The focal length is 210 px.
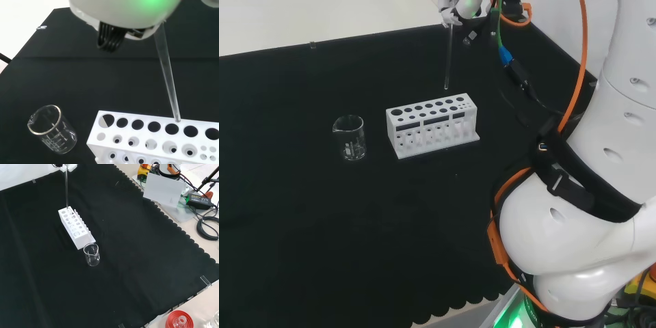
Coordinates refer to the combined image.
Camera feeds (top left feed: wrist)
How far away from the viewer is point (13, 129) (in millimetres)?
560

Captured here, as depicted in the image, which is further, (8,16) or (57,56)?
(8,16)

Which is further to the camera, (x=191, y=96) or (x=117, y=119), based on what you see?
(x=191, y=96)

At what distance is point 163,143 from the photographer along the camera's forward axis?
0.34 meters

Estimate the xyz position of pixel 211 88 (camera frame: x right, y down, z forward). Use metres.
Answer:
(0.236, 0.015, 0.493)

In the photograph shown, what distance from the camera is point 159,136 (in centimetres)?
34.6

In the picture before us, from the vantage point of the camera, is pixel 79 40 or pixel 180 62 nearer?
pixel 180 62

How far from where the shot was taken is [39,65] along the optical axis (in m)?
0.73

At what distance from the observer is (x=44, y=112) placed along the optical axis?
1.506 feet

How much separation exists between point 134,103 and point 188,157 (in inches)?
8.66

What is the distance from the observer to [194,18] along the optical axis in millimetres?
692

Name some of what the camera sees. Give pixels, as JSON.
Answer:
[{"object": "rod", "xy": [167, 76]}]

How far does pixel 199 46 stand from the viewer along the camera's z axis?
599mm

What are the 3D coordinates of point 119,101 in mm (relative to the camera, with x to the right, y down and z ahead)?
(24, 50, 533)

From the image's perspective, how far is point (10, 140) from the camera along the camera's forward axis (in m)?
0.54

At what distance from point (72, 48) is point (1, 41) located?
1.215 ft

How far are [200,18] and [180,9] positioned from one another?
0.09 m

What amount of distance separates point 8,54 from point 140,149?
0.71 m
